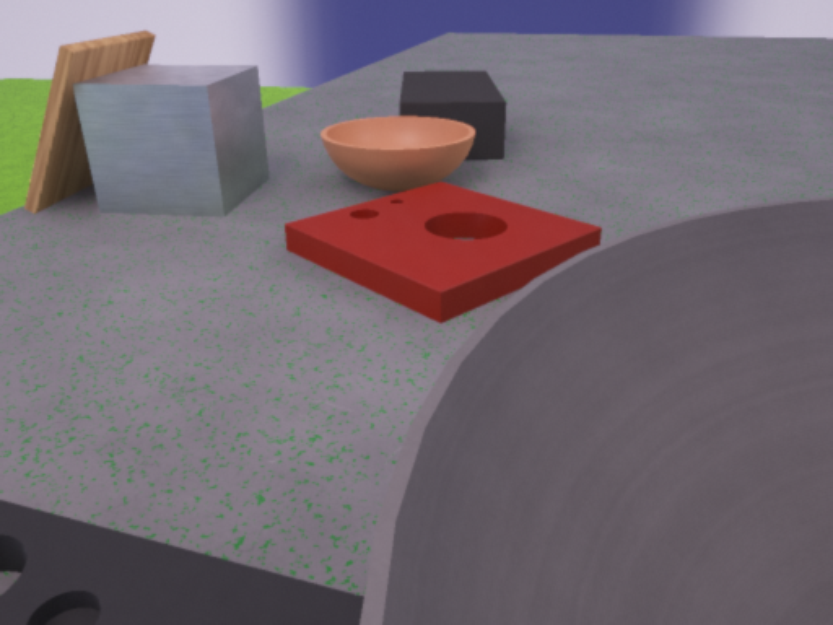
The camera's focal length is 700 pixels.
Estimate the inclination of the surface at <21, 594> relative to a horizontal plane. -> 0 deg.
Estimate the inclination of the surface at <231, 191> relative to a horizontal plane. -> 90 deg.
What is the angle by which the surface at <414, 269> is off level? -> 2 deg.
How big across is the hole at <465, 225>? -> 3.5cm.
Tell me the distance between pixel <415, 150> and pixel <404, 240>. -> 8.8cm.
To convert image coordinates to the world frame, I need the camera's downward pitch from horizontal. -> 26 deg.
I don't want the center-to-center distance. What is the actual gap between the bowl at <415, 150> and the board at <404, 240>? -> 1.1cm.
